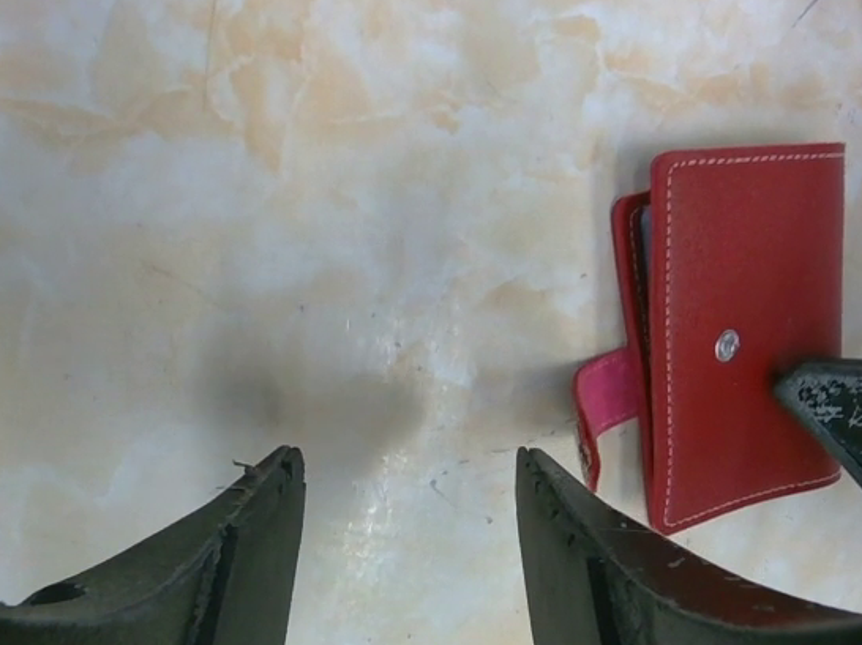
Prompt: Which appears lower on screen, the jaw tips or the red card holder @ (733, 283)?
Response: The jaw tips

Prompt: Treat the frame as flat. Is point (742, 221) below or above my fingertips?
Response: Above

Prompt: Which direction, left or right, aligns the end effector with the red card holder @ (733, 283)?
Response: Right

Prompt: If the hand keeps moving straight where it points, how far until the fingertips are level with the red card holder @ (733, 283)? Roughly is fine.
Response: 6 cm

